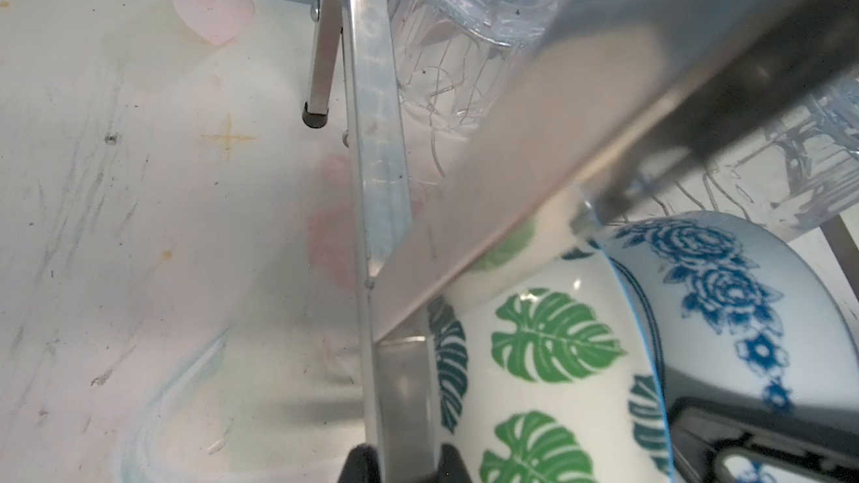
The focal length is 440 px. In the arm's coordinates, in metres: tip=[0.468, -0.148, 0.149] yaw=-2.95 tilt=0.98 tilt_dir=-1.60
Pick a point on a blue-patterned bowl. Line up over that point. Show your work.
Blue-patterned bowl: at (740, 300)
Going straight down, the gripper lands at: (396, 466)
Error right in the image ≈ 0.095 m
Error up in the image ≈ 0.037 m
Image right, in the arm's axes = (cos(yaw), sin(yaw)) = (cos(-2.95), sin(-2.95)) = (-0.982, -0.190)
Image up, in the arm's axes = (-sin(yaw), cos(yaw)) = (0.190, -0.982)
Move = error right * image right + error up * image up = 0.095 * (-0.982, -0.190) + 0.037 * (0.190, -0.982) = (-0.086, -0.054) m
Target = tip + move = (0.468, -0.148) + (-0.086, -0.054) = (0.382, -0.202) m
Length of the move = sqrt((-0.086)^2 + (-0.054)^2) = 0.102 m
Lined up before the move (within 0.02 m)? 0.102 >= 0.02, so no
